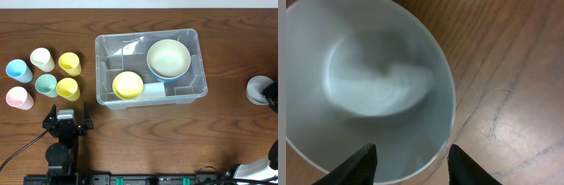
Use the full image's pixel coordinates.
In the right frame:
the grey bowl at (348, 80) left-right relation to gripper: Left
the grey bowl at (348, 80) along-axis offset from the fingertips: 6.6 centimeters
